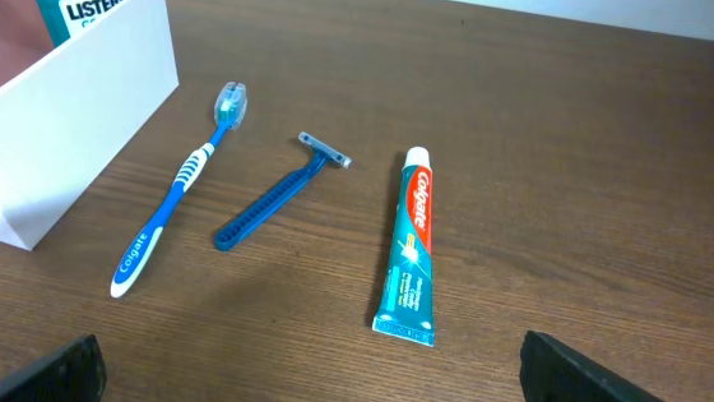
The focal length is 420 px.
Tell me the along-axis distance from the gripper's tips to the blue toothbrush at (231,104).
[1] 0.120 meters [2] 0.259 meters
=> [2] 0.259 meters
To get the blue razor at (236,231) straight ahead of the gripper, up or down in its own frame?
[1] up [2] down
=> [2] down
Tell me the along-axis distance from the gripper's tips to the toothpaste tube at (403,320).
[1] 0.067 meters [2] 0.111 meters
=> [2] 0.111 meters
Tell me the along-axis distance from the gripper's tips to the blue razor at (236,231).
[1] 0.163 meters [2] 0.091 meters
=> [1] 0.163 meters
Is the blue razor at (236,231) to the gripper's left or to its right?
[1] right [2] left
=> [2] left
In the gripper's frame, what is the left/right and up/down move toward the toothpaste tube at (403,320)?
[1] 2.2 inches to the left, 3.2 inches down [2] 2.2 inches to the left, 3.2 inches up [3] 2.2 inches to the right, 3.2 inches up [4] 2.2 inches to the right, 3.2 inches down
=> [4] 2.2 inches to the right, 3.2 inches down
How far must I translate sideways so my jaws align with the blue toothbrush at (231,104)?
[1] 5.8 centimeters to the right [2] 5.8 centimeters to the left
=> [2] 5.8 centimeters to the left
